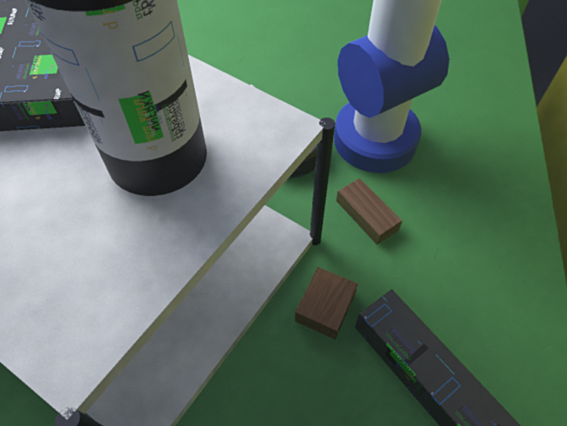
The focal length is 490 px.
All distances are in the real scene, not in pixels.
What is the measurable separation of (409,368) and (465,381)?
5.0 cm

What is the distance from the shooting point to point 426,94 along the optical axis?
690mm

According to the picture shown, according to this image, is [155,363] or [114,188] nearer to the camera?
[114,188]

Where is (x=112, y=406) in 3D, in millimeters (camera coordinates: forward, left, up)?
(446, 154, -175)

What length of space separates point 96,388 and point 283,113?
0.804 feet

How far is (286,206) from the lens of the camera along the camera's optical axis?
1.912ft

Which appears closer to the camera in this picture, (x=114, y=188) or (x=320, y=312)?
(x=114, y=188)

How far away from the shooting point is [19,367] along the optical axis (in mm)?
291

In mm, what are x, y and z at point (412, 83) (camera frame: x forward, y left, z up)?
(508, -135, 136)

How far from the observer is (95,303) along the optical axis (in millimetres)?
313

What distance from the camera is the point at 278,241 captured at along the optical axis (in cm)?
54.1

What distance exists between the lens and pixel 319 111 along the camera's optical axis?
671 mm

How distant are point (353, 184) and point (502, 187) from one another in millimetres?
191

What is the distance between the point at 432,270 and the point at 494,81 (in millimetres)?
339

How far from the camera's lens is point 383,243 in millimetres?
554

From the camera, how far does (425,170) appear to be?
0.61 m
